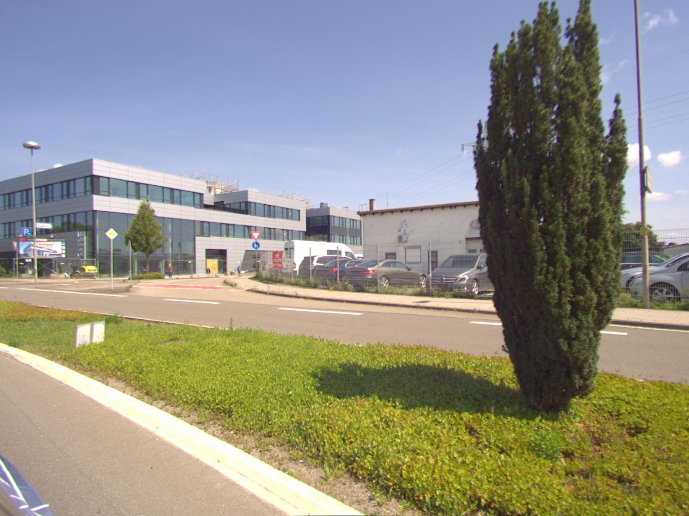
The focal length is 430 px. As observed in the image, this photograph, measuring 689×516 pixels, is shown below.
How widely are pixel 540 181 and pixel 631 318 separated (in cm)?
789

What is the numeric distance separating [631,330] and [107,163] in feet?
207

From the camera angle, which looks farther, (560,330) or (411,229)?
(411,229)

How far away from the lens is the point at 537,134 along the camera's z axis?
3667 millimetres

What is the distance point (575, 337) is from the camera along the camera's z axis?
307 inches

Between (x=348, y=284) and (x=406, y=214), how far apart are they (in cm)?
2156

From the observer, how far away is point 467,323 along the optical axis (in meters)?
9.93

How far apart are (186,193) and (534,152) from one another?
223ft

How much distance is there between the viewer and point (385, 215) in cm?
3997

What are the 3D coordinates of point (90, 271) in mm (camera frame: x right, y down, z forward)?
(-27799, 1519, 47146)

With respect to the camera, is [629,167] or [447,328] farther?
[447,328]

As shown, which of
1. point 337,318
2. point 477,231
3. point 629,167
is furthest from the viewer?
point 477,231

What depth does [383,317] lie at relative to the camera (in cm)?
1121

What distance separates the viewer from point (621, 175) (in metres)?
3.24

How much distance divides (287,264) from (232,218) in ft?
168

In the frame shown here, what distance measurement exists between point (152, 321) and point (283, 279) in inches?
541

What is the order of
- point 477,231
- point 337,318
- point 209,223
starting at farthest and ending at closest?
point 209,223 → point 477,231 → point 337,318

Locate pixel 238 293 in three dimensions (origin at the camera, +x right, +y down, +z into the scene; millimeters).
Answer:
(-5314, 1747, 21628)

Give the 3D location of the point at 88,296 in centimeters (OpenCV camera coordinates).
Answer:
(-1187, 174, 1993)

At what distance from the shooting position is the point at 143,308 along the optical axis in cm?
1445

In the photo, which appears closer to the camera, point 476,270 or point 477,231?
point 476,270

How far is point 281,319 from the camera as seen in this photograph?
37.0ft

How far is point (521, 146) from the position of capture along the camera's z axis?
3520mm
